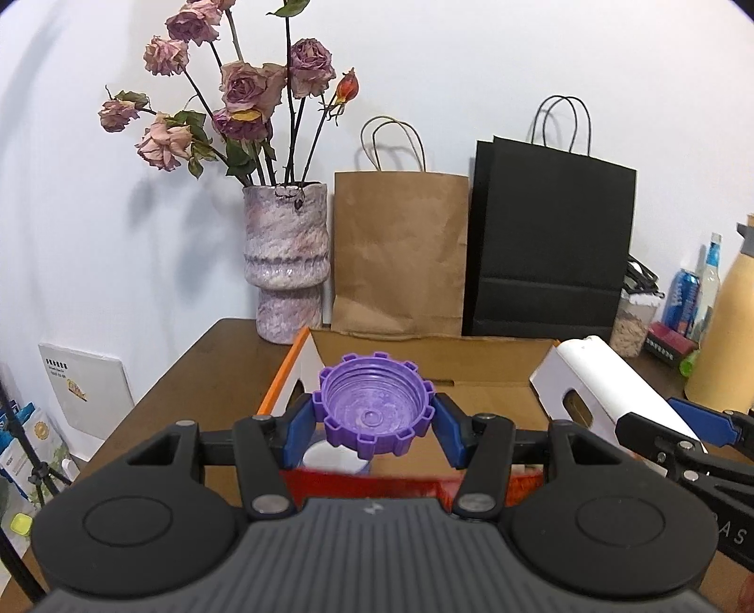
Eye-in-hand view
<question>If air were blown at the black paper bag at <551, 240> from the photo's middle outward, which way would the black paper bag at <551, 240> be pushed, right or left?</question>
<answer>Right</answer>
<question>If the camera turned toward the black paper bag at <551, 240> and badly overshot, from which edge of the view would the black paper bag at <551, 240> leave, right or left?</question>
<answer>Left</answer>
